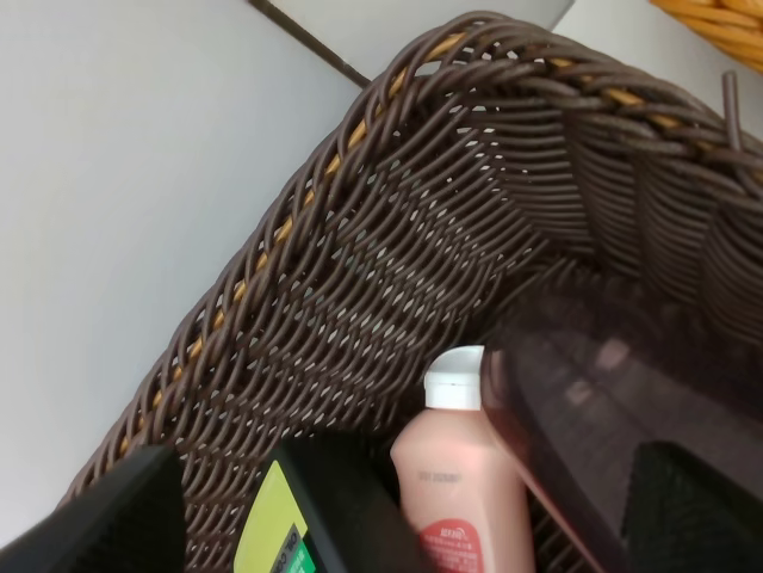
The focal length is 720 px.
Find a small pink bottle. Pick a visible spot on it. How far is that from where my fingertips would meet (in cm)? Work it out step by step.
Where the fingertips would meet: pixel (408, 467), depth ≈ 12.4 cm
Small pink bottle: pixel (459, 490), depth ≈ 22.2 cm
Ahead = object depth - fingertip depth = 22.2 - 12.4 = 9.8 cm
Right of the fingertips ≈ 1.8 cm
Down from the fingertips ≈ 3.1 cm
Straight-line distance = √(ahead² + right² + down²) = √(9.8² + 1.8² + 3.1²) = 10.4 cm
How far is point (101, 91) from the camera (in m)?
0.239
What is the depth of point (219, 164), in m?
0.260
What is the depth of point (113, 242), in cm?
25.9
